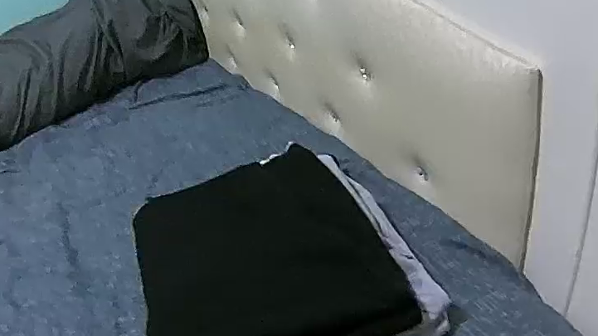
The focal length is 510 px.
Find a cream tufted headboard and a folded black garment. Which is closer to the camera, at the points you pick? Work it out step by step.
Cream tufted headboard: pixel (386, 74), depth ≈ 54.1 cm
Folded black garment: pixel (274, 273), depth ≈ 44.8 cm
Comparison: 44.8 < 54.1
Answer: folded black garment
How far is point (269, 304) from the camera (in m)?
0.418
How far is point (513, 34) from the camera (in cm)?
36.0
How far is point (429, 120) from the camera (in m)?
0.508
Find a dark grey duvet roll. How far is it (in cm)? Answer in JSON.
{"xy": [63, 65], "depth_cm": 106.2}
